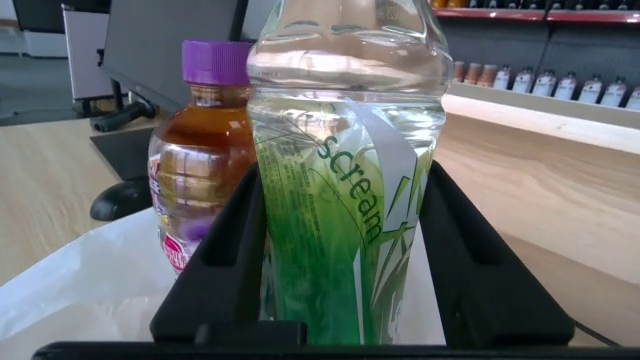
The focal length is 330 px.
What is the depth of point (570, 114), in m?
0.29
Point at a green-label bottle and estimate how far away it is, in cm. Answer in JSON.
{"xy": [344, 200], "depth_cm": 9.0}
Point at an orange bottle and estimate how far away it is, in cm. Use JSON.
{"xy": [200, 200], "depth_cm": 13.0}
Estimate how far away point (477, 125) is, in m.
0.42
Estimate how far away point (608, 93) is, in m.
1.42
